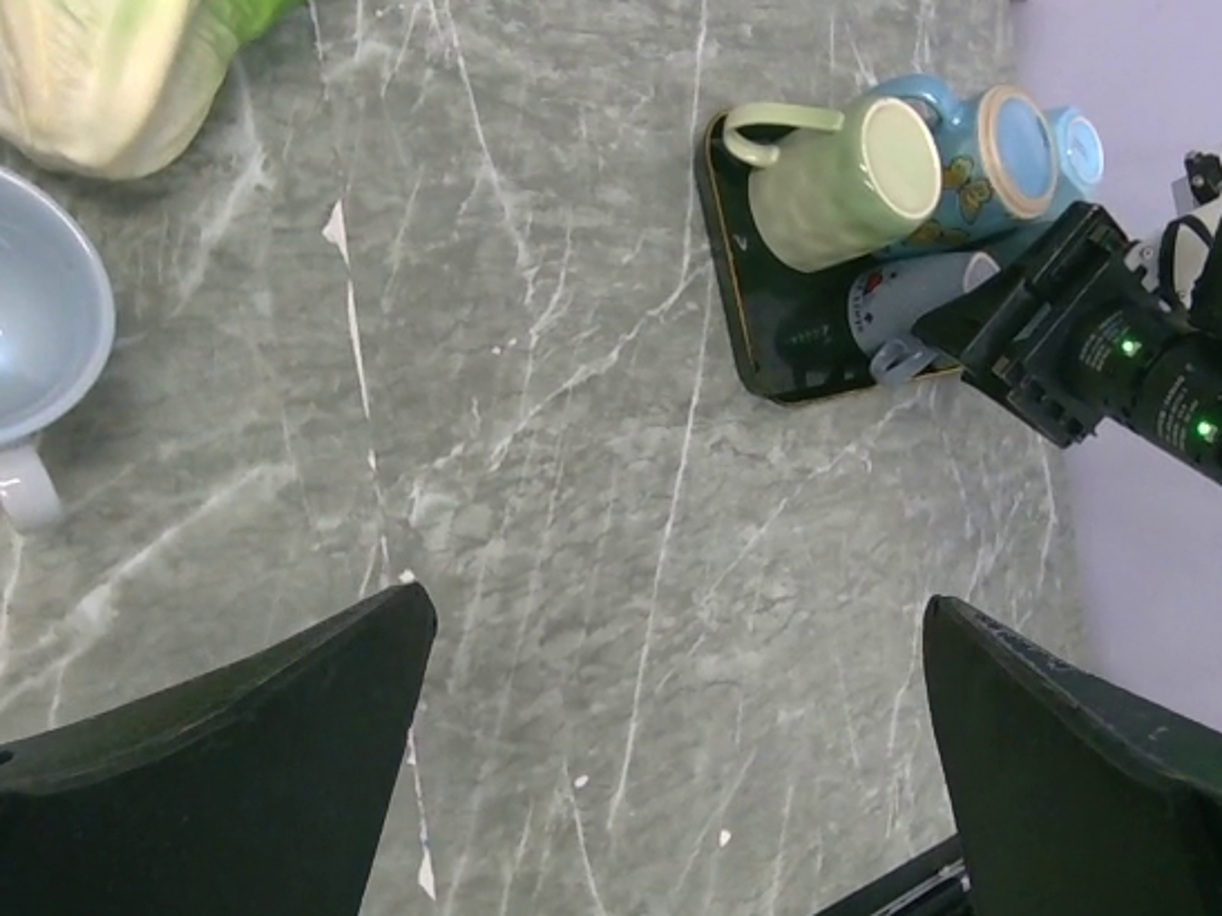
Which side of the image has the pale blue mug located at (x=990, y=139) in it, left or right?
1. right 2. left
1
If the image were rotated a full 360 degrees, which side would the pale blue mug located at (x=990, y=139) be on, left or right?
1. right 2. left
1
